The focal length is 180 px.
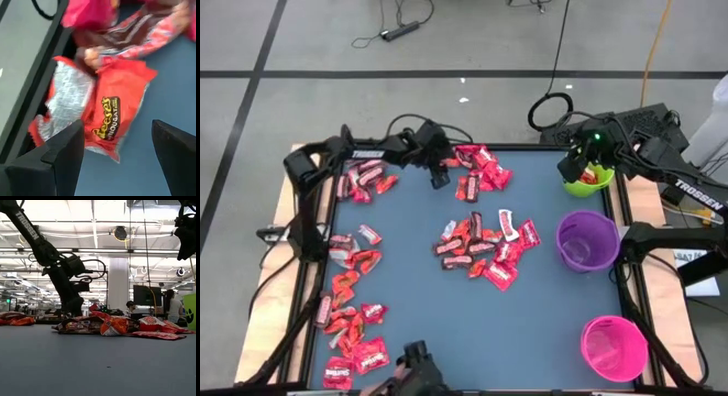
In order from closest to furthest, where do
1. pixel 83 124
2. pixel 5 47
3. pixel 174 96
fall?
pixel 83 124
pixel 174 96
pixel 5 47

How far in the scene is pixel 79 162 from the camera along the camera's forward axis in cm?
9.0

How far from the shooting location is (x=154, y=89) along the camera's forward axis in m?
0.126

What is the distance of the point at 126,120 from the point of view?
11.1cm

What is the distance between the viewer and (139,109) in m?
0.115

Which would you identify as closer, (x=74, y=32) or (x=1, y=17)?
(x=74, y=32)

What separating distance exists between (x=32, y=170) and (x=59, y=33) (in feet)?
0.371

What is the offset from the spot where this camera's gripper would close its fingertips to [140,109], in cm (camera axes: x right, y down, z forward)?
(1.7, -1.2, 1.7)

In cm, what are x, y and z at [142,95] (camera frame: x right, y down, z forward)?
(2.9, -0.2, 11.4)

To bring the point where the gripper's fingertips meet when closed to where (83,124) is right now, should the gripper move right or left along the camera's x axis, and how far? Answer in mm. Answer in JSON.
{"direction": "left", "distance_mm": 22}

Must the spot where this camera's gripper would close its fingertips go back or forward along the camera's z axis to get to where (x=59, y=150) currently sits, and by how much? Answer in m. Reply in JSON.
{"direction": "back", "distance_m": 0.041}

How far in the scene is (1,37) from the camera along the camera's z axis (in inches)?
50.77

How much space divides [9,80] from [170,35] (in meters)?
1.273

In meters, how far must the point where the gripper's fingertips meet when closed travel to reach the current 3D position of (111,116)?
0.010

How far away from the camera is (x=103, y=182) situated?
0.400 ft

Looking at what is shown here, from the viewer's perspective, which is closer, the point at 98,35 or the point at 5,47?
the point at 98,35

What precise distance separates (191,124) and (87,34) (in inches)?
3.55

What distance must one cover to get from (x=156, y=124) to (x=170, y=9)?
0.237ft

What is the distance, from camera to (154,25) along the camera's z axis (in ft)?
0.365

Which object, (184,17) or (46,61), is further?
(46,61)

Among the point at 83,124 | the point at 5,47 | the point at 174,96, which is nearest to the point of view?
the point at 83,124

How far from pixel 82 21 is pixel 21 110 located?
0.077 metres

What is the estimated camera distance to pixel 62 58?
0.121 metres

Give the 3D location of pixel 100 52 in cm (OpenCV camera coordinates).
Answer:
(0.2, -2.9, 11.3)

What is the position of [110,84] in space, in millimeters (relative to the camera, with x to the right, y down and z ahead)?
(9, -9, 117)

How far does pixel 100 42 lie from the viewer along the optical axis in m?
0.112
